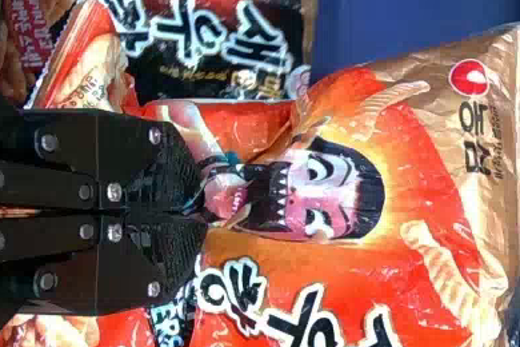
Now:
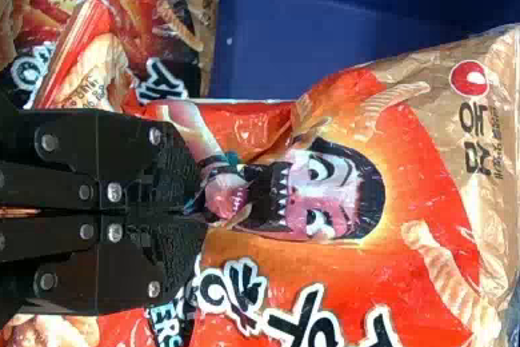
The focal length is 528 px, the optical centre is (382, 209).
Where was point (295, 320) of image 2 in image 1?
moved
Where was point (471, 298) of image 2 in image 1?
moved
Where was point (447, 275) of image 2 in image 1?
moved
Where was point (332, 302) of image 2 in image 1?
moved
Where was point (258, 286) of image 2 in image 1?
moved
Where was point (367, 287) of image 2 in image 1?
moved
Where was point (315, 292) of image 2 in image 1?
moved
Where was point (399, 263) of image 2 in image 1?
moved
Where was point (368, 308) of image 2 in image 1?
moved
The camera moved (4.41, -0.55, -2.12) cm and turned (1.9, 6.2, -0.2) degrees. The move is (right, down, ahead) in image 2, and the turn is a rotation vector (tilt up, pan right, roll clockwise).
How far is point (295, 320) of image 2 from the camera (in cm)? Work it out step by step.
Match in image 1: it moved, so can't triangulate
Depth ≈ 16.2 cm
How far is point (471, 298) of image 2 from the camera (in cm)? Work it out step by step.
Match in image 1: it moved, so can't triangulate
Depth ≈ 14.9 cm
